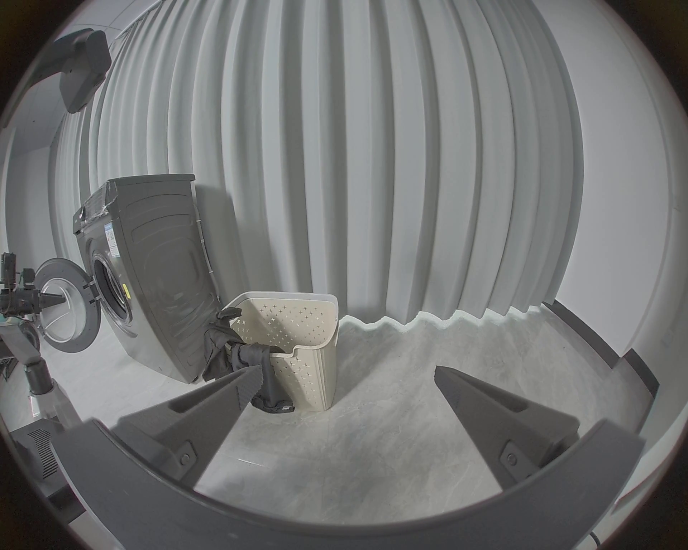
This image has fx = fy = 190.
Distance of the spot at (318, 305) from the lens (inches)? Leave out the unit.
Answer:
25.8
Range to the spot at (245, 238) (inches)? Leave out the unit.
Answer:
33.1
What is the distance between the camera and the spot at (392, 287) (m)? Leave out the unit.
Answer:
0.965
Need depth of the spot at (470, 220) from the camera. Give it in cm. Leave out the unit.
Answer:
75.3
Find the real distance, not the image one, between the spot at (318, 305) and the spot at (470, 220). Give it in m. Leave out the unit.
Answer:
0.780
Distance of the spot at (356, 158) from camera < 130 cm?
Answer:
Yes.
